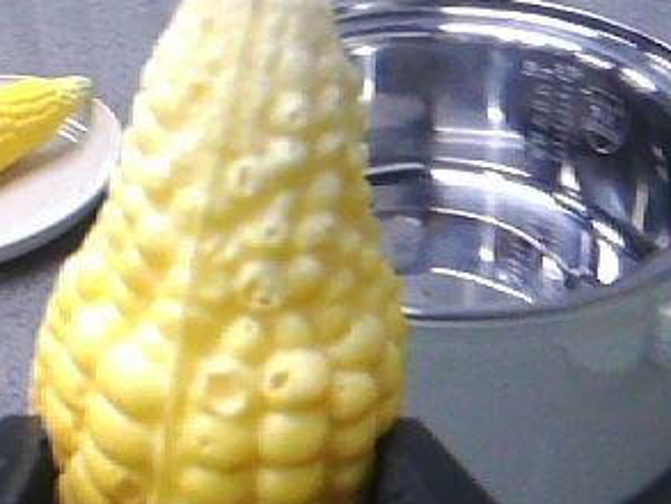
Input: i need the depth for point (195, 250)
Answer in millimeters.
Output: about 109 mm
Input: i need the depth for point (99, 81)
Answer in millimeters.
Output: about 795 mm
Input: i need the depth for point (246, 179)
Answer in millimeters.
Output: about 110 mm
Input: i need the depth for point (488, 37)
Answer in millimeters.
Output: about 561 mm
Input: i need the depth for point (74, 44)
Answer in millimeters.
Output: about 845 mm
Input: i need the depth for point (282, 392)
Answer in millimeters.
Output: about 106 mm
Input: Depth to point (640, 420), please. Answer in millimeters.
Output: about 443 mm
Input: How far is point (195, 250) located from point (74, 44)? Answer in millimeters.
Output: about 774 mm
